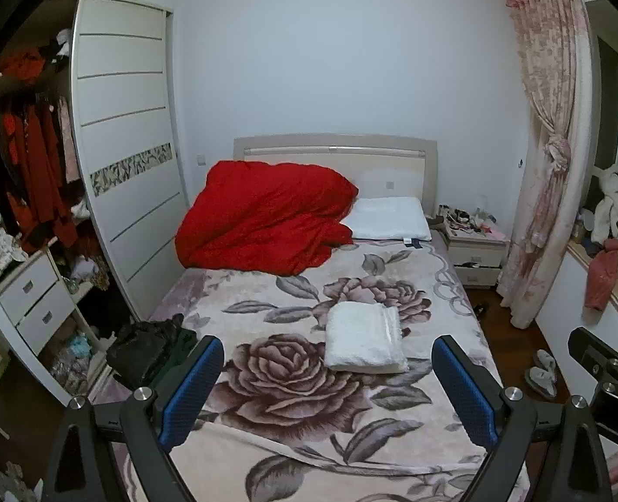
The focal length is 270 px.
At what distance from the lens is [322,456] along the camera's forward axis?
0.541 m

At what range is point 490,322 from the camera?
4.779ft

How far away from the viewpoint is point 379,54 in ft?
4.530

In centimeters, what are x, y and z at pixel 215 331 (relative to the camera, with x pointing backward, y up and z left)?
(-95.3, -30.6, 36.8)

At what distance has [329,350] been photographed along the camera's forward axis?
820 mm

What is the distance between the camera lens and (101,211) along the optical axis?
1.187 m

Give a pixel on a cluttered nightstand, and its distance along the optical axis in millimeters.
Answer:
[476,243], 1549 millimeters

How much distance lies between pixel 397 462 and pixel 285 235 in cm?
108.9

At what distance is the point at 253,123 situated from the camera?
68.03 inches

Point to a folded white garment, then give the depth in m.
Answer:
[365,336], 0.833 m

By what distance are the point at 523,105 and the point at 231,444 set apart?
2.557 meters

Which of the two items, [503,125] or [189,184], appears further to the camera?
[189,184]

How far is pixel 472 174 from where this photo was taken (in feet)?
5.423

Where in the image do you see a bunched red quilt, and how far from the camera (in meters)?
(262, 217), 1.333 meters

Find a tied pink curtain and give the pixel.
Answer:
(549, 138)

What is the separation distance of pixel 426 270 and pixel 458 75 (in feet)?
4.592

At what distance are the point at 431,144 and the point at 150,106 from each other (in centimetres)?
200.3

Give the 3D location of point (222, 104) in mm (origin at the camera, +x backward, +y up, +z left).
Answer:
(-1674, 1075, 649)

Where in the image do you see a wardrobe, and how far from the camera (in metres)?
(123,138), 1.273 metres

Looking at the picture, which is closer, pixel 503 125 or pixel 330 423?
pixel 330 423

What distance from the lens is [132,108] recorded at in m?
1.285

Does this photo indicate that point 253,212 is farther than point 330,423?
Yes

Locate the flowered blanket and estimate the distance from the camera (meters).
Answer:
[280, 383], 0.761 meters
